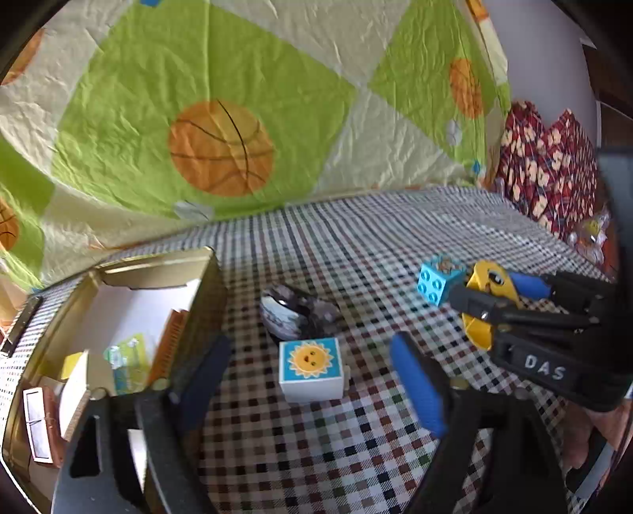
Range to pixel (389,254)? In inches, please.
The camera is 11.0 in from pixel (389,254).
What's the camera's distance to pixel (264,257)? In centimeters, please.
It's about 29.6 cm away.
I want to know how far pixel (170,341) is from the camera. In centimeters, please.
The depth is 14.9 cm.
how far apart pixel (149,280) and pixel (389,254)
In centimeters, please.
Best guess: 28.9 cm.
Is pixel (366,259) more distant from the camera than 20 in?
nope
